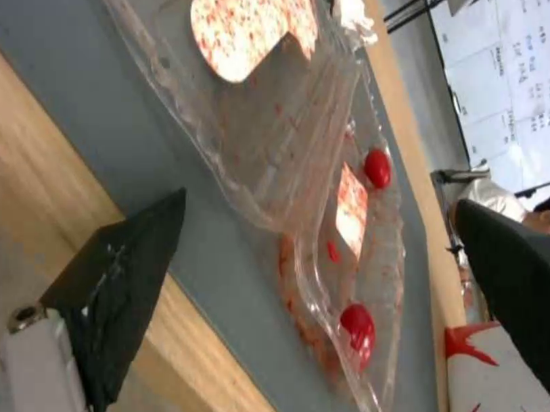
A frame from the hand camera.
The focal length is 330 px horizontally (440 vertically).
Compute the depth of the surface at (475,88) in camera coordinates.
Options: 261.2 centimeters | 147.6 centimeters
261.2 centimeters
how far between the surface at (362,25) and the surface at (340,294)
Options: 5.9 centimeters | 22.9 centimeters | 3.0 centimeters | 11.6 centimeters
22.9 centimeters
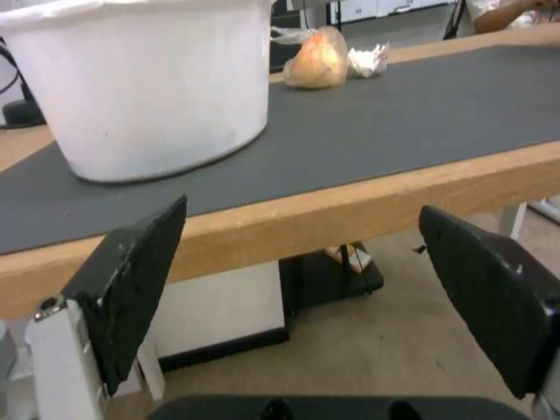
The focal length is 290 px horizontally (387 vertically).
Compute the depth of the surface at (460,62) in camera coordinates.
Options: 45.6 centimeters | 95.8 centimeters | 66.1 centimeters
45.6 centimeters
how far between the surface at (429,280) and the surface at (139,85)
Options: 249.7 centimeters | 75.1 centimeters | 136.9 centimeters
136.9 centimeters
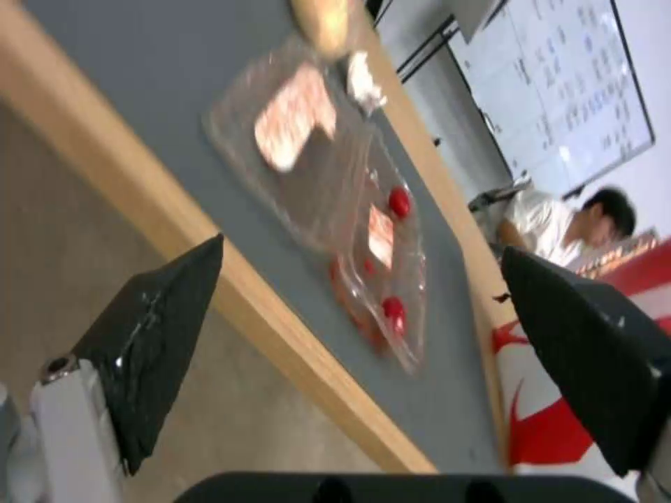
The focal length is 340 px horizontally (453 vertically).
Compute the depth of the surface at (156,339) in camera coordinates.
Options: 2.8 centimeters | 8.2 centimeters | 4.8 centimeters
8.2 centimeters
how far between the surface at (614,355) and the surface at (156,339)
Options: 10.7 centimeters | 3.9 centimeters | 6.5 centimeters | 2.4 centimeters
10.7 centimeters
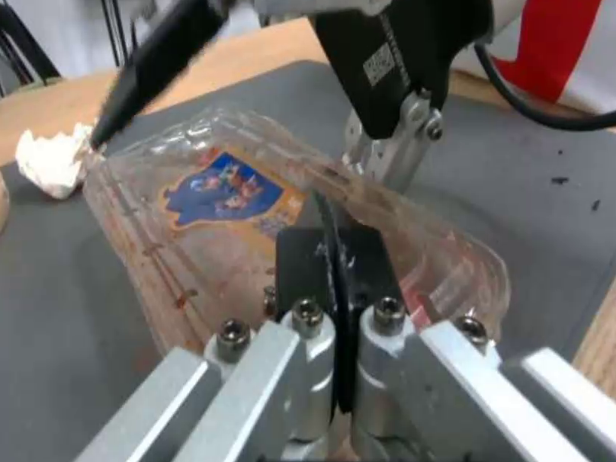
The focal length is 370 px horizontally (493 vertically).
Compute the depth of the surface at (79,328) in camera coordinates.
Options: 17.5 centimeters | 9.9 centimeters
17.5 centimeters
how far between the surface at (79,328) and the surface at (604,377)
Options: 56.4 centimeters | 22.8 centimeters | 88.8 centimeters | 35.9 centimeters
22.8 centimeters
